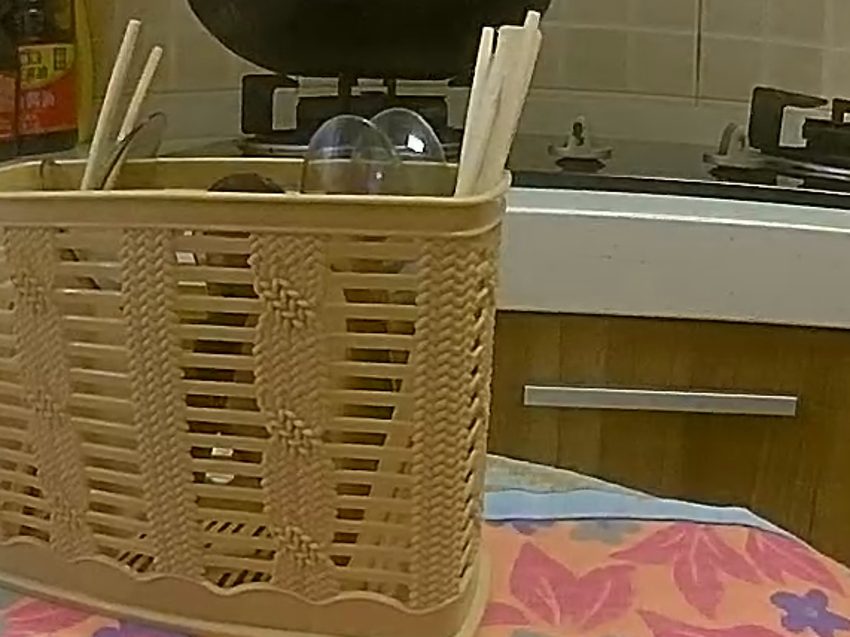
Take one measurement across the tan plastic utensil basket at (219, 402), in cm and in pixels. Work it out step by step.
Real size ≈ 16.3 cm
Edges: (196, 631), (217, 160)
Apparent size = √((217 - 196)² + (631 - 160)²) = 471 px
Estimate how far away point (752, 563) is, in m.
0.341
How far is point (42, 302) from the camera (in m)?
0.262
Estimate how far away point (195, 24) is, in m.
0.989
